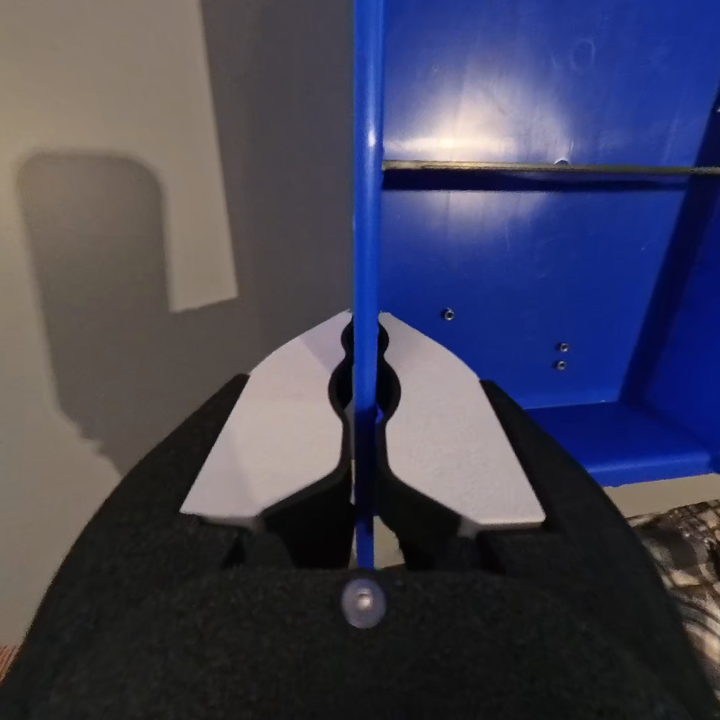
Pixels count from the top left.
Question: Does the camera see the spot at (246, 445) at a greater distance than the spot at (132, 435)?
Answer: no

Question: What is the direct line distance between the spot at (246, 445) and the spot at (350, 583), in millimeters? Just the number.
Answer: 35

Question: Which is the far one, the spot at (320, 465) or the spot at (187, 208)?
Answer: spot at (187, 208)

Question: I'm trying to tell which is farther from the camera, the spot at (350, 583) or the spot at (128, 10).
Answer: spot at (128, 10)

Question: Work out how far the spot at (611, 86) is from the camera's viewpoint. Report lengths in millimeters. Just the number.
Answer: 151

